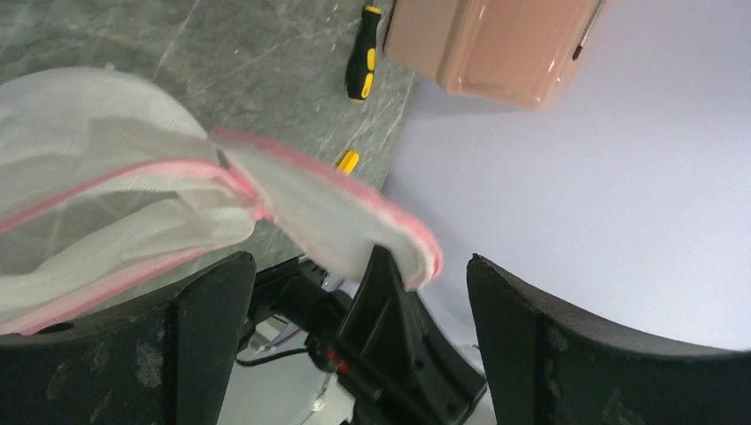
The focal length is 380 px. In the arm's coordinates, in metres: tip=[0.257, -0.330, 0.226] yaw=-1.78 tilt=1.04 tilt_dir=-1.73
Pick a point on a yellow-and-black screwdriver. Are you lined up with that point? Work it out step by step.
Yellow-and-black screwdriver: pixel (360, 65)
Going straight down, the gripper lands at: (66, 110)
Error right in the image ≈ 0.276 m
Error up in the image ≈ -0.089 m (as if seen from straight overhead; perspective puts the point's pixel above the landing spot)
Image right, in the arm's axes = (cos(yaw), sin(yaw)) = (cos(-1.78), sin(-1.78)) = (-0.208, -0.978)
Image up, in the arm's axes = (-sin(yaw), cos(yaw)) = (0.978, -0.208)
Move = error right * image right + error up * image up = 0.276 * (-0.208, -0.978) + (-0.089) * (0.978, -0.208) = (-0.144, -0.251) m
Target = tip + move = (0.257, -0.330) + (-0.144, -0.251) = (0.113, -0.581) m
Length of the move = sqrt((-0.144)^2 + (-0.251)^2) = 0.289 m
Lined up (within 0.02 m)? 0.289 >= 0.02, so no
